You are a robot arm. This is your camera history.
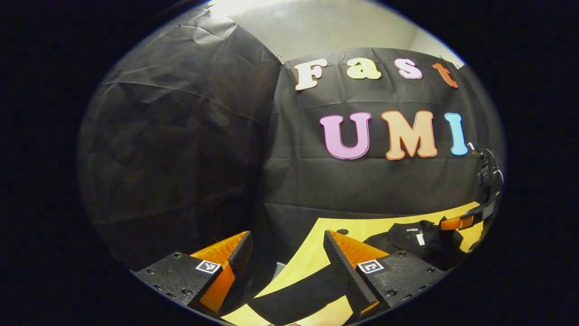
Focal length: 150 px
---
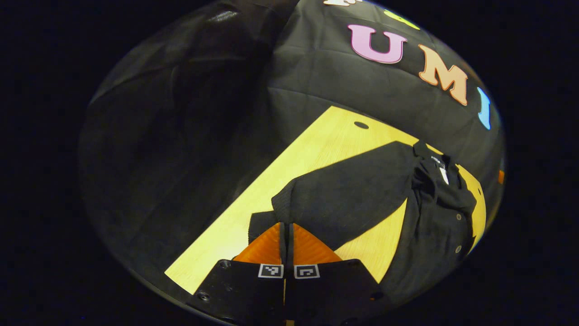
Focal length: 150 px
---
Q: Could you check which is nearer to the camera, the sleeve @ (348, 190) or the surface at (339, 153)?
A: The sleeve @ (348, 190).
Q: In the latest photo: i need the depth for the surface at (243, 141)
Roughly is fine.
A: 71 centimeters.
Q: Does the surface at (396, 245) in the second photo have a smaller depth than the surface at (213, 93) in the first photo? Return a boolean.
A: True
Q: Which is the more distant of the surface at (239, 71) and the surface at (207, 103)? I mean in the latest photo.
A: The surface at (239, 71).
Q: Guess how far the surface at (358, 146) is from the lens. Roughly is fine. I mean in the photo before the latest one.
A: 73 centimeters.
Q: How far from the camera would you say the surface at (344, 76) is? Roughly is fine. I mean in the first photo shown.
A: 73 centimeters.
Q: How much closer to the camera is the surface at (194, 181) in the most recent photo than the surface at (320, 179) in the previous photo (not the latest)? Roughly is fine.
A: 41 centimeters.
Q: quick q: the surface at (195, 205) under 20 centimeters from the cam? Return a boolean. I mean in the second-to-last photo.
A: False
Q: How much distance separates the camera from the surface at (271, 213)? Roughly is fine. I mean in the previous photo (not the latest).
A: 99 centimeters.
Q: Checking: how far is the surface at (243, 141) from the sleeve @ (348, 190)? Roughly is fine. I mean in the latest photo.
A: 64 centimeters.
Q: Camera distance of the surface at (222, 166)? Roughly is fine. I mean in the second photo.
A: 59 centimeters.
